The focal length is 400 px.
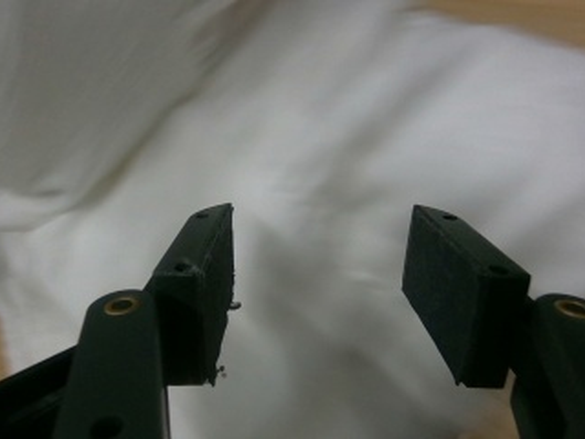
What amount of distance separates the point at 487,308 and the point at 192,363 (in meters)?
0.056

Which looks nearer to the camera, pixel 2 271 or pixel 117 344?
pixel 117 344

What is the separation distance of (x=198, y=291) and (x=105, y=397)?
2.6 centimetres

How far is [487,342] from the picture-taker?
7.4cm

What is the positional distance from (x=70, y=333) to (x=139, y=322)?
143 mm

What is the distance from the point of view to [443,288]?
8.5cm

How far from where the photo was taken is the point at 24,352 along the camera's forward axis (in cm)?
17.6

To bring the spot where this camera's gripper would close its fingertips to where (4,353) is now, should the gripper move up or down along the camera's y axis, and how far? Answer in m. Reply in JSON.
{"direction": "down", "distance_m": 0.055}

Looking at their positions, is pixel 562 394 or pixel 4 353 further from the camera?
pixel 4 353

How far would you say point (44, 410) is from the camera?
2.39 inches

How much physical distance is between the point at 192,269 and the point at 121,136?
21.0 cm

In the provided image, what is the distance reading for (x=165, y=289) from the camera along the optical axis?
0.239 ft

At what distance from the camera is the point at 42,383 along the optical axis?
0.205 feet

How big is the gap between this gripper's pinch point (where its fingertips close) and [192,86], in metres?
0.198

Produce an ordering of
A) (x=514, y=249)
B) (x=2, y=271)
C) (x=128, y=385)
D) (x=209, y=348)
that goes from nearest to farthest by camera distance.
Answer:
(x=128, y=385)
(x=209, y=348)
(x=514, y=249)
(x=2, y=271)

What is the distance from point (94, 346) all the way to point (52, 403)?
1.3cm

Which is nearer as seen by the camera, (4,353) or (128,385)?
(128,385)

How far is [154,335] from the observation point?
0.203 feet

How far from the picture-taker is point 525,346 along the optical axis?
0.226ft

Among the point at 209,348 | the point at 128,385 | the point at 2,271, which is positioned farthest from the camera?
the point at 2,271

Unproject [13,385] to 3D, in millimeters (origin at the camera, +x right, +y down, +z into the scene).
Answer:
(-43, 26, 60)

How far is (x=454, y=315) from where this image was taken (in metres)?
0.080

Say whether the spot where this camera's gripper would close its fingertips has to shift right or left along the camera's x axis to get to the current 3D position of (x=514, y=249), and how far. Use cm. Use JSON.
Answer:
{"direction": "right", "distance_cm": 7.9}

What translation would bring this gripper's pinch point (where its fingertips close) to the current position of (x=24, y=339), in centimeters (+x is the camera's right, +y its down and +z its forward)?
(-13.0, 4.9, 6.8)

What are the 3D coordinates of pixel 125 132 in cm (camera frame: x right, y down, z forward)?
(-10.8, -5.6, 25.3)

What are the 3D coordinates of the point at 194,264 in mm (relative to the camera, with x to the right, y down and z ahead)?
(-19, 9, 76)
